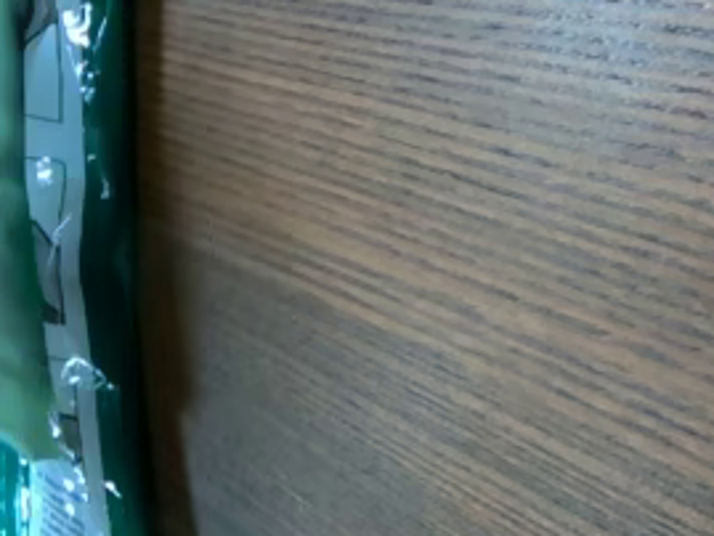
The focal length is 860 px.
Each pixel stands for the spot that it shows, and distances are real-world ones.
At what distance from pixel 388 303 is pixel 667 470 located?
0.057 metres

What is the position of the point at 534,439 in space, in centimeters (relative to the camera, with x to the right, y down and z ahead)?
(2.8, 2.7, 13.3)

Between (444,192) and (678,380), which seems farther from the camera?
(444,192)

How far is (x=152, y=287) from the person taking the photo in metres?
0.213

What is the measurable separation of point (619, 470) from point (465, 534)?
37mm

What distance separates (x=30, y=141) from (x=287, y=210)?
0.243 ft

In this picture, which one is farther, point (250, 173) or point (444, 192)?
point (250, 173)

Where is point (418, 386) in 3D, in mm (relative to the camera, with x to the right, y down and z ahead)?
(11, 21, 151)

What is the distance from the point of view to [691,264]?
109 mm

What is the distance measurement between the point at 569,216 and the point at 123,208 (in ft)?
0.388

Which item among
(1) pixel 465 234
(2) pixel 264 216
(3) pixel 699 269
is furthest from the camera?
(2) pixel 264 216

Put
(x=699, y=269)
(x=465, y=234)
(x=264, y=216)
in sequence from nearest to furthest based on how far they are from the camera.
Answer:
1. (x=699, y=269)
2. (x=465, y=234)
3. (x=264, y=216)

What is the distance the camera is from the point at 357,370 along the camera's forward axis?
16.3 centimetres

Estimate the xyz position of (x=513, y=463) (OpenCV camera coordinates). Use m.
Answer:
(0.026, 0.032, 0.138)

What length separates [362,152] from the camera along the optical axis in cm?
15.2

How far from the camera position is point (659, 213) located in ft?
0.366

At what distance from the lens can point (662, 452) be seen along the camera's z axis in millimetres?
117

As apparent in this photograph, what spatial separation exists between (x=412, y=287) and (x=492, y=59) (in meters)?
0.041

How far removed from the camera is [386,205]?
15.0cm

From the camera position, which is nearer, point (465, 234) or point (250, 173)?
point (465, 234)

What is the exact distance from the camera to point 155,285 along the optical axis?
0.696 ft

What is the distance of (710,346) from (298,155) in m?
0.086

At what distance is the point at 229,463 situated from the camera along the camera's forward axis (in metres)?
0.203
